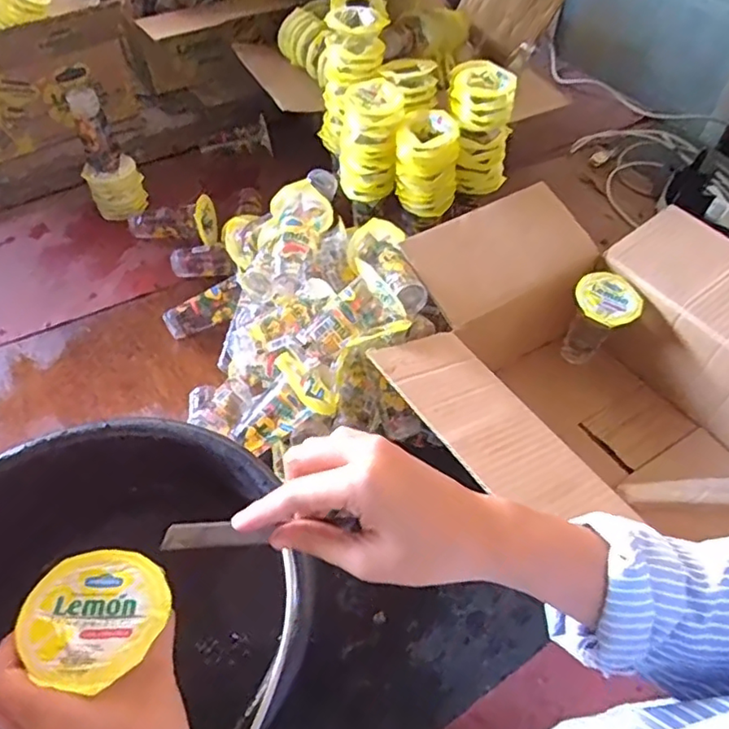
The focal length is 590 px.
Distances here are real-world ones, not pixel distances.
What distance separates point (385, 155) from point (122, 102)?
58.7 centimetres

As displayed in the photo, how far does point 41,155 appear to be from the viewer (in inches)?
38.75

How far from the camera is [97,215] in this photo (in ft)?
3.094

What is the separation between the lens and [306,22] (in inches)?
36.07

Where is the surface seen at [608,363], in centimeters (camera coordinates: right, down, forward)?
(32.2, -0.2, 77.4)

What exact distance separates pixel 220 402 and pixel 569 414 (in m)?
0.421

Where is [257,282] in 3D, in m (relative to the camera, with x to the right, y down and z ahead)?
(-0.123, -0.094, 0.676)

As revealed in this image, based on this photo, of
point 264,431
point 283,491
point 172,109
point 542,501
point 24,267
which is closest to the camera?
point 283,491

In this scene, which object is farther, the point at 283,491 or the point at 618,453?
the point at 618,453

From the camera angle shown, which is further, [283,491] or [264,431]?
[264,431]

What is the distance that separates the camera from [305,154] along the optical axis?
3.342ft

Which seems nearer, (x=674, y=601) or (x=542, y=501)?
(x=674, y=601)

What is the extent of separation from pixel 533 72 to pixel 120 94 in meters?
0.717

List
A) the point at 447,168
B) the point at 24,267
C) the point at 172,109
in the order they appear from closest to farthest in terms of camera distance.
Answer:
the point at 447,168 < the point at 24,267 < the point at 172,109

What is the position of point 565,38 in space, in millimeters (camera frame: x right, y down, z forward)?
(602, -974, 1756)

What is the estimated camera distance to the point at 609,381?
2.506 feet

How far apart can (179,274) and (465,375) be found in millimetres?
480

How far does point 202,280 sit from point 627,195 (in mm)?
753

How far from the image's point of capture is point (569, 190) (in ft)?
3.350

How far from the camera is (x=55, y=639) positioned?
1.019 feet

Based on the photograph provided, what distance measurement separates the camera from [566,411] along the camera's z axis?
730 mm

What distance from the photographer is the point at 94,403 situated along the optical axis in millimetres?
737

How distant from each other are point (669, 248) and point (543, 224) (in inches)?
6.17
